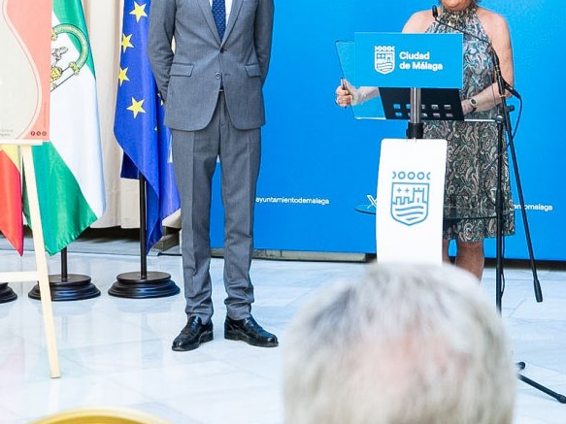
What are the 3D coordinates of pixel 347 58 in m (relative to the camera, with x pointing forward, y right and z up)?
(4.52, 0.21, 0.50)

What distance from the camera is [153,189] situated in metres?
6.87

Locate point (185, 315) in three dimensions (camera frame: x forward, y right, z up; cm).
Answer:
(633, -43, -46)

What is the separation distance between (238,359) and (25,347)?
3.02 ft

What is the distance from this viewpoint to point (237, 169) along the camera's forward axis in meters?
5.75

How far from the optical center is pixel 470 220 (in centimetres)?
517

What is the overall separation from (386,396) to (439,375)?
0.05 m

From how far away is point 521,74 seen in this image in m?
7.28

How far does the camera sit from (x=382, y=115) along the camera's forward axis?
471 centimetres

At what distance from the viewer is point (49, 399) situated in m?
5.02

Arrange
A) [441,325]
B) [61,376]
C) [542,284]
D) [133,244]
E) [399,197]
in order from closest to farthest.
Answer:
[441,325] → [399,197] → [61,376] → [542,284] → [133,244]

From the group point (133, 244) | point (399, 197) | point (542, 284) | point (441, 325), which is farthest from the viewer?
point (133, 244)

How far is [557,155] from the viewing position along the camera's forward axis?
23.8 ft

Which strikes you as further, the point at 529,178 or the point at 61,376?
the point at 529,178

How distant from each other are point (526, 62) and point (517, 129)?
365mm

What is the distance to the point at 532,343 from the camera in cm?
572

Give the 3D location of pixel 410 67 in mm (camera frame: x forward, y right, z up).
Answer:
(4423, 405, 463)

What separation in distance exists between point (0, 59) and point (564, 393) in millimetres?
2503

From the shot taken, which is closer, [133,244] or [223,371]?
[223,371]

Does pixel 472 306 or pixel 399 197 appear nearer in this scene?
pixel 472 306

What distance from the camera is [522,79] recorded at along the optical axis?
728 centimetres

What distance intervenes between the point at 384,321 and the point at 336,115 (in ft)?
20.8

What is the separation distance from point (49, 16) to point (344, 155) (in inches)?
98.0
